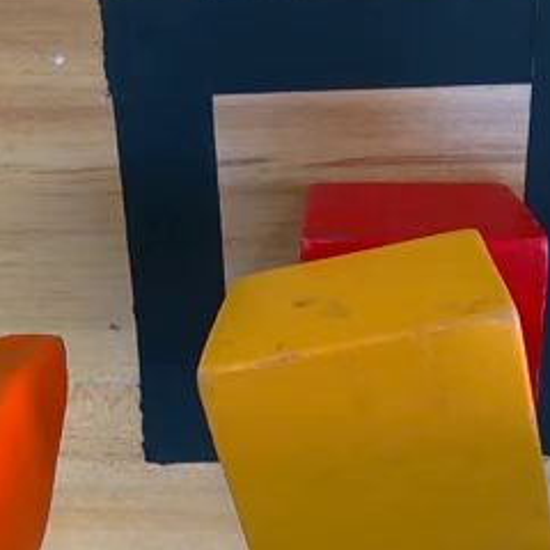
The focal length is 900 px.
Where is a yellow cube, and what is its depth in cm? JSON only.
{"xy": [372, 399], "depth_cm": 11.2}
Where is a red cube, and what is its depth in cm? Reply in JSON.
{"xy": [388, 214], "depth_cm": 16.3}
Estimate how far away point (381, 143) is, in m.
0.179
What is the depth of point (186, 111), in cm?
17.9
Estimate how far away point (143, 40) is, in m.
0.174
